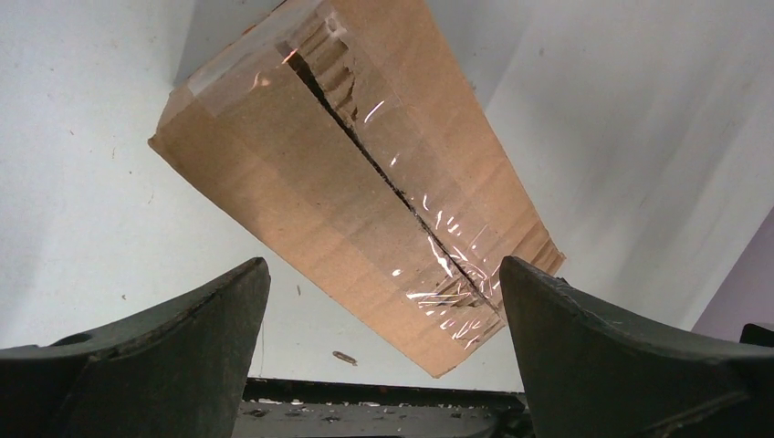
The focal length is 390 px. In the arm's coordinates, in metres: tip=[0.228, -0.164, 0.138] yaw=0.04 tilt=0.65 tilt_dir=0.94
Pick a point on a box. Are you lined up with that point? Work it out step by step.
Box: pixel (323, 131)
Where the gripper would land if it went straight down: (371, 254)
Offset right in the image: about -0.018 m
Offset up in the image: about 0.051 m
Image right, in the arm's axes = (cos(yaw), sin(yaw)) = (cos(0.04), sin(0.04)) = (0.999, 0.040)
Image up, in the arm's axes = (-sin(yaw), cos(yaw)) = (-0.040, 0.999)
Move = offset right * image right + offset up * image up = -0.018 * (0.999, 0.040) + 0.051 * (-0.040, 0.999) = (-0.020, 0.050) m
New position = tip + move = (0.228, -0.164) + (-0.020, 0.050) = (0.208, -0.114) m
Distance to move = sqrt((-0.020)^2 + 0.050^2) = 0.054 m
Lined up (within 0.02 m)? 0.054 >= 0.02, so no
